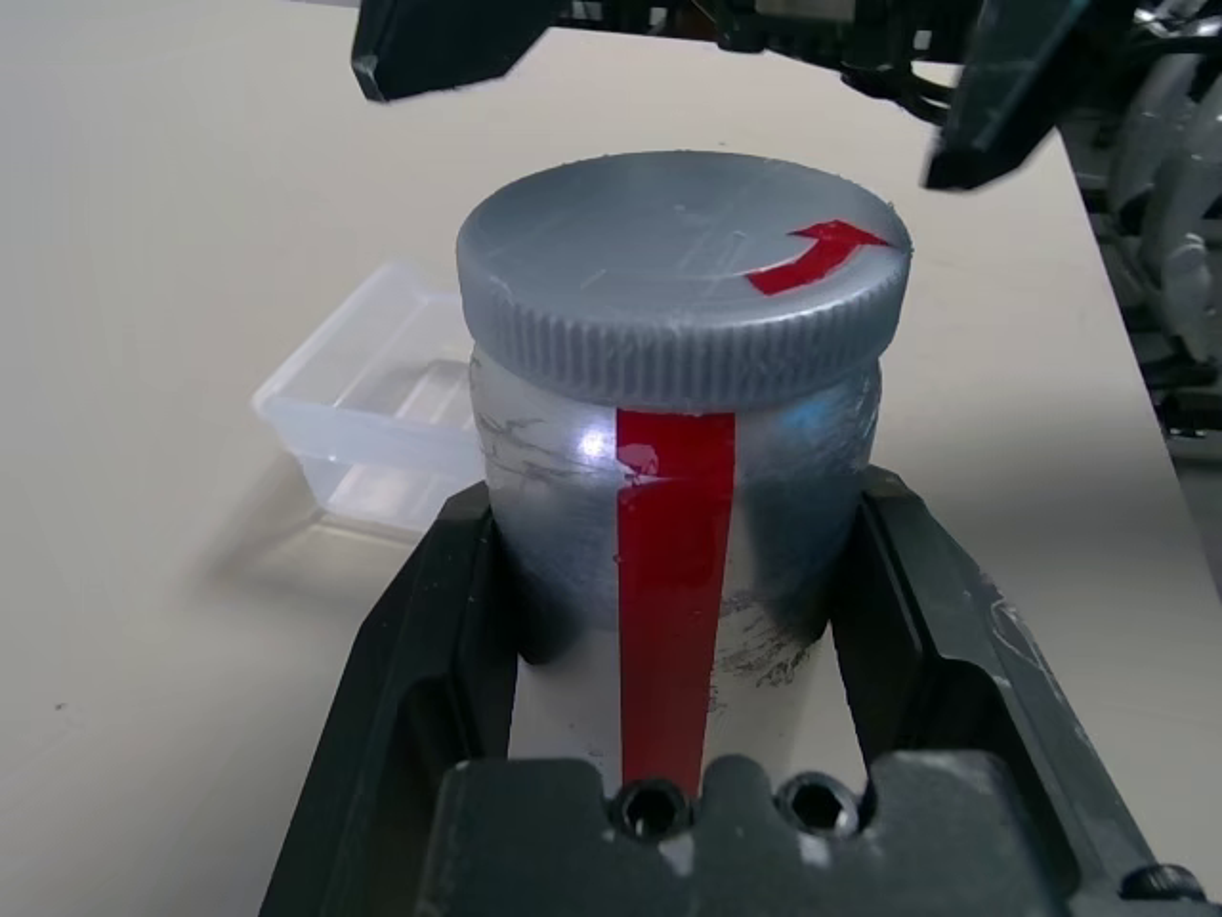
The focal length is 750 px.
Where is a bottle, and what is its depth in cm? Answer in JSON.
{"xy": [678, 514], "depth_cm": 7.9}
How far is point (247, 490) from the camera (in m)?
0.24
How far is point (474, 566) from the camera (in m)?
0.09
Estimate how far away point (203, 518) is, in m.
0.23
